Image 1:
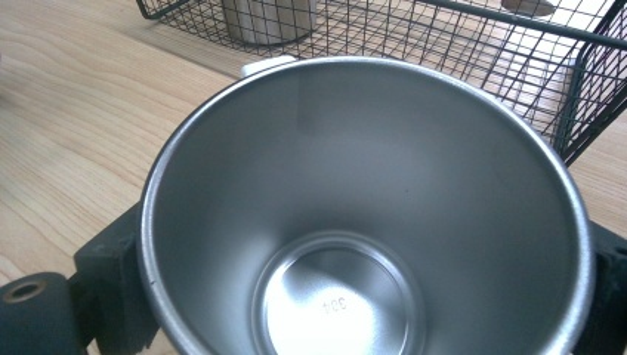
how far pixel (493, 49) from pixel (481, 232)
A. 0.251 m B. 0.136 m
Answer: A. 0.251 m
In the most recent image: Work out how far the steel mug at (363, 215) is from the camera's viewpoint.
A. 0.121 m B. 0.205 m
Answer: A. 0.121 m
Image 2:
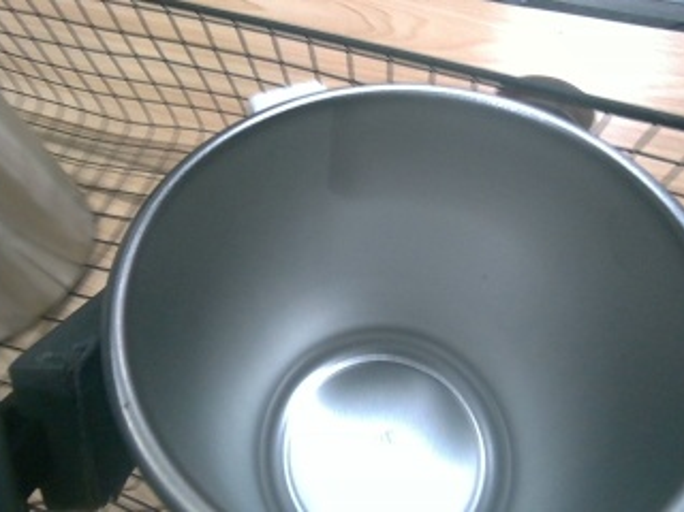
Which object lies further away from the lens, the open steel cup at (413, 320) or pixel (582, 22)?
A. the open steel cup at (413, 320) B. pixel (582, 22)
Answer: B. pixel (582, 22)
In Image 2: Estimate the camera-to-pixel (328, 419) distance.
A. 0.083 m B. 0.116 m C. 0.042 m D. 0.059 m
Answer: B. 0.116 m
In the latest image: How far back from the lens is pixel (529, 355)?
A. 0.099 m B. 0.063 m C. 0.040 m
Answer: A. 0.099 m
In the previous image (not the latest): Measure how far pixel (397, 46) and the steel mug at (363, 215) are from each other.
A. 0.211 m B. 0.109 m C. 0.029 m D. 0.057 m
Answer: A. 0.211 m
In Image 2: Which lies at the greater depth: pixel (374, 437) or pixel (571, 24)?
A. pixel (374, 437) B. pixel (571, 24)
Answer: B. pixel (571, 24)
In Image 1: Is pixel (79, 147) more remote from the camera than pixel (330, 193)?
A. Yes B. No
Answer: A. Yes
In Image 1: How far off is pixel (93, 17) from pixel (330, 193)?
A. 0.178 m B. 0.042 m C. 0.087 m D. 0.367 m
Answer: D. 0.367 m
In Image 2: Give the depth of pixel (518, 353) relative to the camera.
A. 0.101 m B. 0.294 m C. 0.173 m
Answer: A. 0.101 m
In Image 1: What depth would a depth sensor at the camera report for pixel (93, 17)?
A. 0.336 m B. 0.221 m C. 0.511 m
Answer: A. 0.336 m
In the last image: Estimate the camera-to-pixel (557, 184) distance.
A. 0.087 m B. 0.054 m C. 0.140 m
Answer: A. 0.087 m
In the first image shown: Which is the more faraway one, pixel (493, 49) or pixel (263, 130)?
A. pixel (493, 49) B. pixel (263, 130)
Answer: A. pixel (493, 49)
